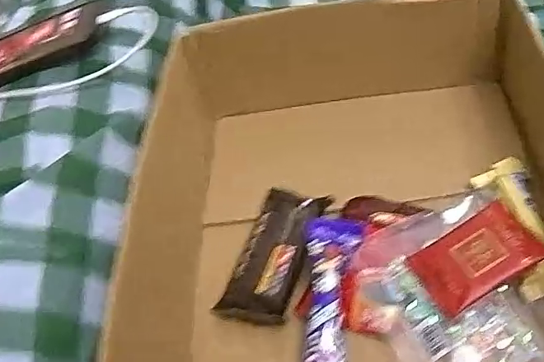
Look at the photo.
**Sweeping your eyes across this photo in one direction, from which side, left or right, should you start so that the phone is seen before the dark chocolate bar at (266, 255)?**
left

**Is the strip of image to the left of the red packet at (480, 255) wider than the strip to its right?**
yes

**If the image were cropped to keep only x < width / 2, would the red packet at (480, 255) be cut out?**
yes

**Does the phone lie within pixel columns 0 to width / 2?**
yes

